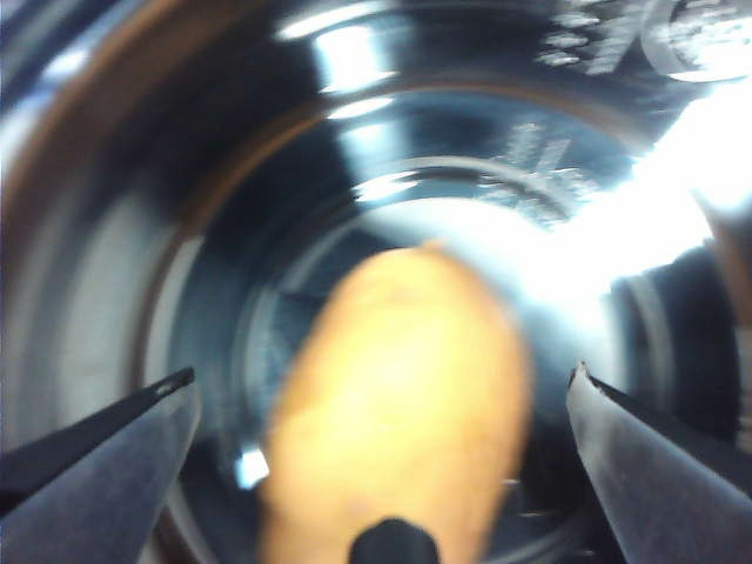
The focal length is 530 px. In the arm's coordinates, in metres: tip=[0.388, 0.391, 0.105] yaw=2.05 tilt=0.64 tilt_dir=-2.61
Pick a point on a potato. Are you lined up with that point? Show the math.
Potato: at (400, 411)
Spot straight below the gripper: (384, 382)
Gap right in the picture ≈ 0.004 m
Gap up in the picture ≈ -0.008 m
Picture right, in the arm's axes = (cos(yaw), sin(yaw)) = (cos(2.05), sin(2.05)) = (-0.461, 0.887)
Picture up, in the arm's axes = (-sin(yaw), cos(yaw)) = (-0.887, -0.461)
Move = gap right * picture right + gap up * picture up = 0.004 * (-0.461, 0.887) + (-0.008) * (-0.887, -0.461) = (0.005, 0.007) m
Target = tip + move = (0.388, 0.391) + (0.005, 0.007) = (0.393, 0.398) m
Length of the move = sqrt(0.005^2 + 0.007^2) = 0.009 m
Lined up (within 0.02 m)? 0.009 < 0.02, so yes
